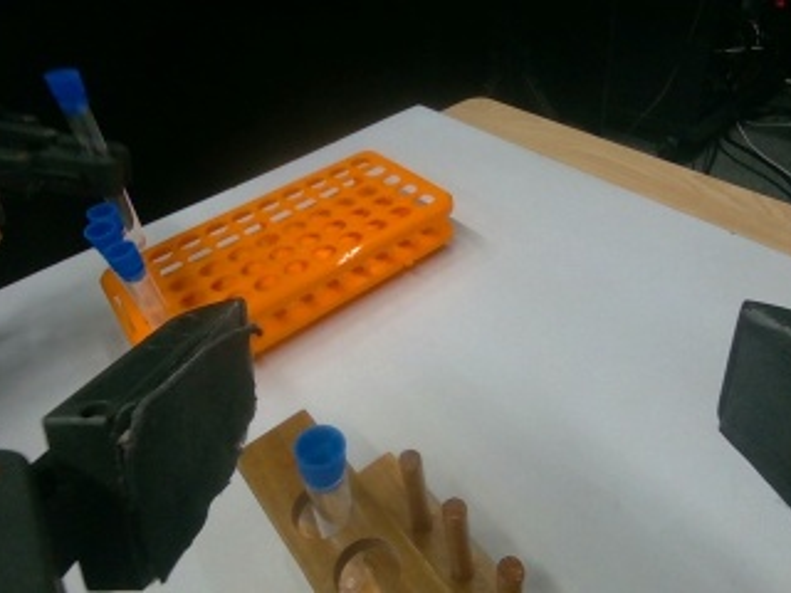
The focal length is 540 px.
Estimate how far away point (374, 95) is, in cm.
135.2
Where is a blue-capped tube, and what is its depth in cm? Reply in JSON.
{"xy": [63, 80], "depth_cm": 28.7}
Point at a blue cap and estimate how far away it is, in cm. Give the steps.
Pixel: (322, 441)
Opposite edges: (320, 426), (320, 490)
Size in pixels = 490 - 426 = 64 px
Real size ≈ 2.0 cm
Distance from the camera = focal length · real size / size in pixels = 540 · 2.0 / 64 = 16.9 cm
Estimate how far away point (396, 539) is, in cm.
18.5
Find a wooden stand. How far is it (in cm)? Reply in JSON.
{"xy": [401, 549], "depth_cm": 18.2}
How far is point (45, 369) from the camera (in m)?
0.389
